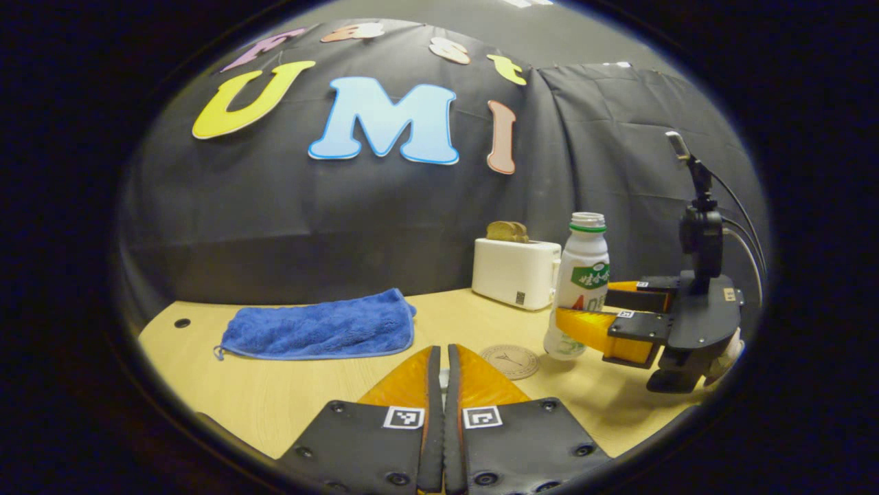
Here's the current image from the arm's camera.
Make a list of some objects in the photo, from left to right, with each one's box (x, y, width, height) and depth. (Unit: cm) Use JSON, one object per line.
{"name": "blue towel", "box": [214, 288, 202, 72], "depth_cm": 36.2}
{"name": "blue letter M", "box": [308, 77, 151, 87], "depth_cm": 43.1}
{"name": "white toaster", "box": [472, 238, 90, 73], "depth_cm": 48.6}
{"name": "round wooden coaster", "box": [480, 345, 58, 35], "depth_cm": 28.0}

